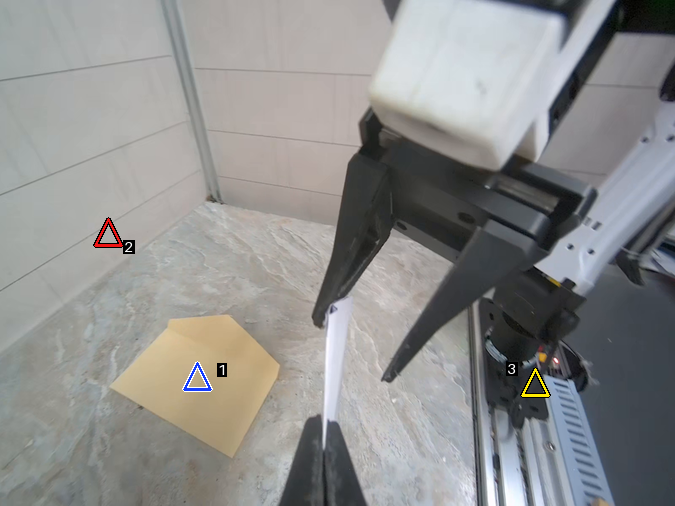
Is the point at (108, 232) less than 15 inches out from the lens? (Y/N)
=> N
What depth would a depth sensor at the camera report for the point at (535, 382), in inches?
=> 16.1
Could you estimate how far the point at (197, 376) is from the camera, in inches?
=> 15.9
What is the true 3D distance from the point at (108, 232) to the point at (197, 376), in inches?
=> 15.8
